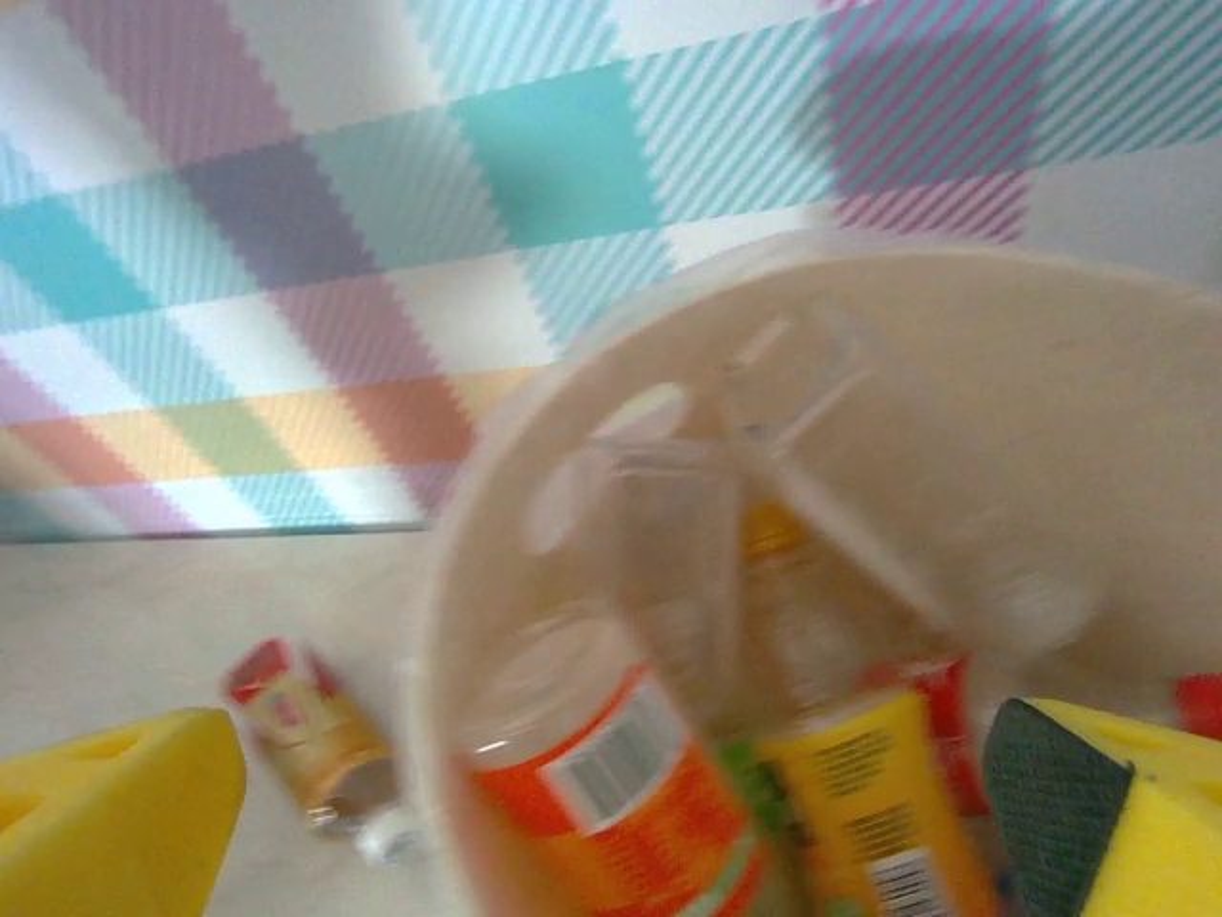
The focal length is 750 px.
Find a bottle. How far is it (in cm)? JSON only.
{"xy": [579, 744], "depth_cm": 18.4}
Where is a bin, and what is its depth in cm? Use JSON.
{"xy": [1079, 367], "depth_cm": 25.7}
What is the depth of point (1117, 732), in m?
0.080
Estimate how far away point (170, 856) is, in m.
0.079
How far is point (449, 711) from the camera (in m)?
0.204
